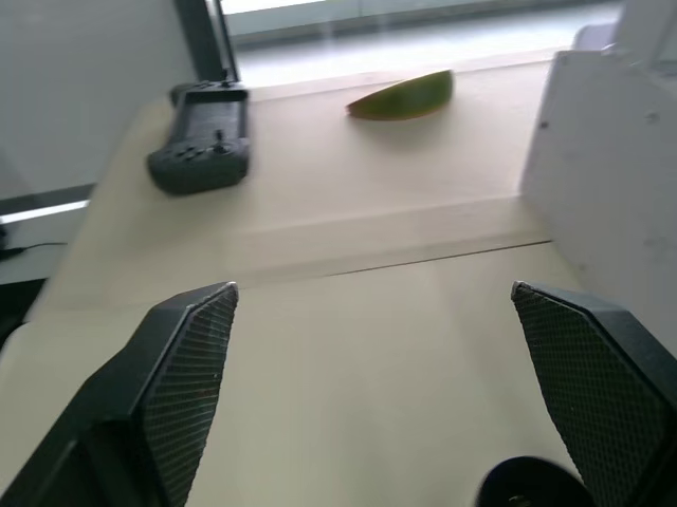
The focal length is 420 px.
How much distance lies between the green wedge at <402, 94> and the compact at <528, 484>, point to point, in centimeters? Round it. Just about 40 centimeters.
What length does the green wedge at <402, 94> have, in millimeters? 122 millimeters end to end.
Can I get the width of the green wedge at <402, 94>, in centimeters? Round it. Looks like 4 centimeters.
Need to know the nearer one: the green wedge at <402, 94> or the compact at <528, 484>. The compact, by the look of it.
